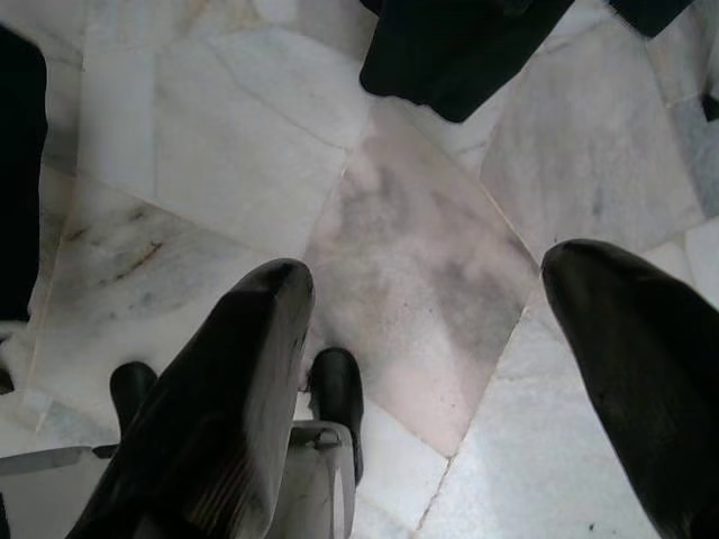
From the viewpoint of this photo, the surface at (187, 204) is 0.629 meters away.
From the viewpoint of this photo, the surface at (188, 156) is 0.630 meters away.
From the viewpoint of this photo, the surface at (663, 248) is 0.636 meters away.
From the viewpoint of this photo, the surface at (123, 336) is 0.630 meters away.
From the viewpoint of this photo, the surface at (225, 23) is 0.629 meters away.
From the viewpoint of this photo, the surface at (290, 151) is 0.629 meters away.
